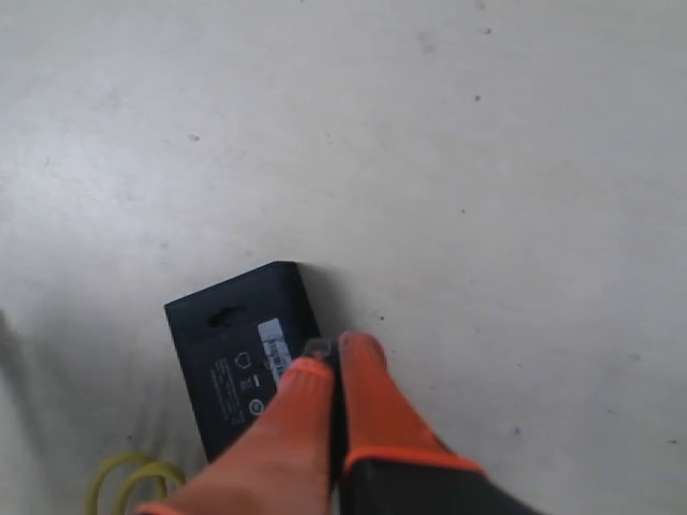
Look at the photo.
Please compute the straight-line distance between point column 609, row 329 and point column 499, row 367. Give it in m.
0.041 meters

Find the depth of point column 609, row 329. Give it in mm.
191 millimeters

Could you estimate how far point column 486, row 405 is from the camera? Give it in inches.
7.9 inches

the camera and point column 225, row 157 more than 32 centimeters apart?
No

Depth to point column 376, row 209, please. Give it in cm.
21.8 centimeters

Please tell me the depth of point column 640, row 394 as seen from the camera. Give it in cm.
18.7 centimeters

